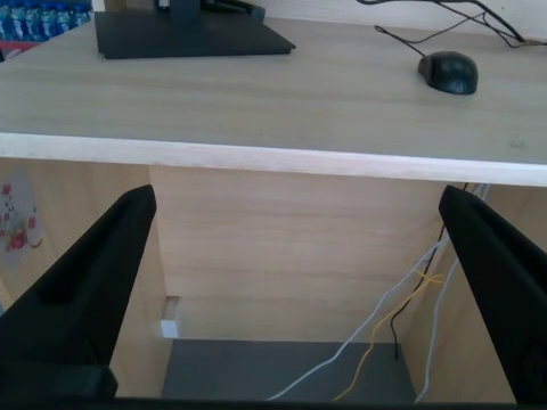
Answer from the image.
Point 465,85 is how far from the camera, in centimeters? 37.6
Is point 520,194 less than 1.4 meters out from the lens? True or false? true
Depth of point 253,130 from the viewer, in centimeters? 27.3
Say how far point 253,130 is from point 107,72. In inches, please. 7.0
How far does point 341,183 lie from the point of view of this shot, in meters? 0.792
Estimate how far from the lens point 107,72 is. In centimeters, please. 35.2
